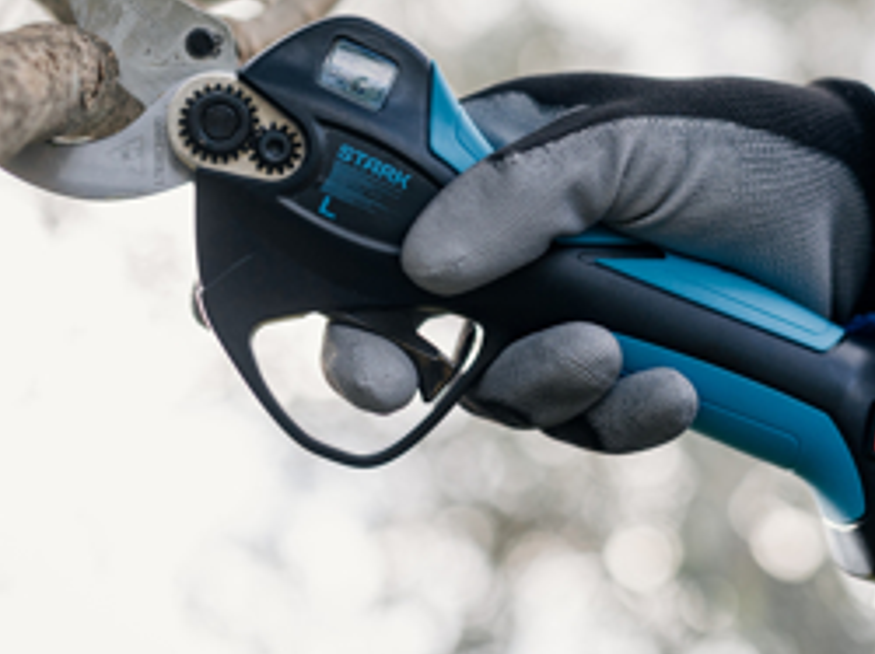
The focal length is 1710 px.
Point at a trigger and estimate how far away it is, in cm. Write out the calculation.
Pixel: (407, 344)
Edge pixels: (344, 313), (449, 379)
Size in the image = √((449 - 344)² + (379 - 313)²) = 124 px
True size ≈ 3.0 cm
Distance from the camera = focal length · true size / size in the image = 1710 · 3.0 / 124 = 41.4 cm
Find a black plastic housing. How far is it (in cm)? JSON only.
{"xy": [869, 389], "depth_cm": 44.5}
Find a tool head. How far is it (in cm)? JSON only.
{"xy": [141, 54], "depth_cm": 37.6}
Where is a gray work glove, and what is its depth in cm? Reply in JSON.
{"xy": [659, 194], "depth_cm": 42.9}
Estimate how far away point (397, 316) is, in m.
0.409
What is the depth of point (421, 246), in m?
0.395
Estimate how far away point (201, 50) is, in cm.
38.2
